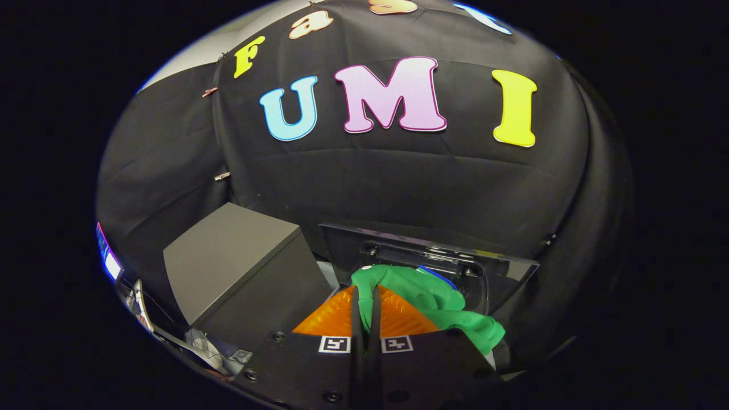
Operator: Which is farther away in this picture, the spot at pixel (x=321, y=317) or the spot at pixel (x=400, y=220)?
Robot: the spot at pixel (x=400, y=220)
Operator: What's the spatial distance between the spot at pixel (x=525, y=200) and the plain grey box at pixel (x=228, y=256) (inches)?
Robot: 36.0 inches
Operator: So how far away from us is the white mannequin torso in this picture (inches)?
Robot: white mannequin torso not visible
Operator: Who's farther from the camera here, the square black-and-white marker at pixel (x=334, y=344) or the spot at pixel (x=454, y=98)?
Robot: the spot at pixel (x=454, y=98)
